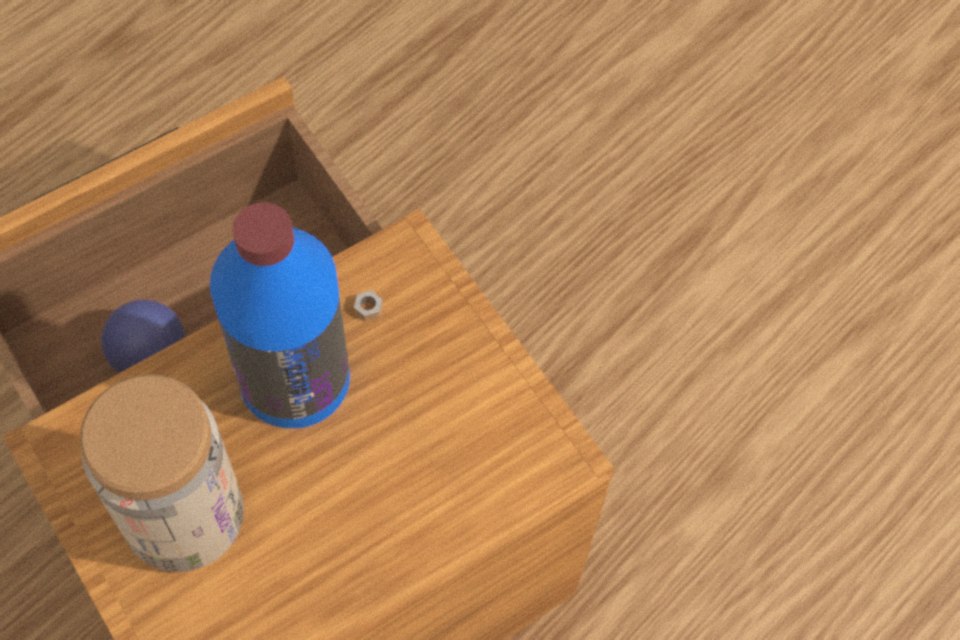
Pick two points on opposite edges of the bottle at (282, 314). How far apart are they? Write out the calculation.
Real size ≈ 6.5 cm
Endpoints: (220, 324), (340, 306)
Apparent size = √((340 − 220)² + (324 − 306)²) = 121 px
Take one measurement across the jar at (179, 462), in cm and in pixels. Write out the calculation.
Real size ≈ 6.7 cm
Endpoints: (107, 507), (220, 437)
Apparent size = √((220 − 107)² + (507 − 437)²) = 133 px
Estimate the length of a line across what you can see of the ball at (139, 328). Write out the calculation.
Real size ≈ 5.3 cm
Endpoints: (102, 349), (172, 311)
Apparent size = √((172 − 102)² + (349 − 311)²) = 80 px
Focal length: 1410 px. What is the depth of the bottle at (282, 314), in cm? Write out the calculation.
Depth = focal length × real size ÷ apparent size = 1410 × 6.5 ÷ 121 = 75.7 cm
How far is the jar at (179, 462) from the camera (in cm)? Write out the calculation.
Depth = focal length × real size ÷ apparent size = 1410 × 6.7 ÷ 133 = 71.0 cm
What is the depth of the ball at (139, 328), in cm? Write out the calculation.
Depth = focal length × real size ÷ apparent size = 1410 × 5.3 ÷ 80 = 93.4 cm
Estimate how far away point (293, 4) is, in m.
1.317
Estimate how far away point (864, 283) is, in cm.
119.5
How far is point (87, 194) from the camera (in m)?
0.950
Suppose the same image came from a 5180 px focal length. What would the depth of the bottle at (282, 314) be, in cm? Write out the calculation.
Depth = focal length × real size ÷ apparent size = 5180 × 6.5 ÷ 121 = 278.3 cm
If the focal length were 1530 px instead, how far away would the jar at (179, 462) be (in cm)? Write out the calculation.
Depth = focal length × real size ÷ apparent size = 1530 × 6.7 ÷ 133 = 77.1 cm
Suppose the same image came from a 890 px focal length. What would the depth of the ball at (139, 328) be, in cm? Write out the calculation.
Depth = focal length × real size ÷ apparent size = 890 × 5.3 ÷ 80 = 59.0 cm
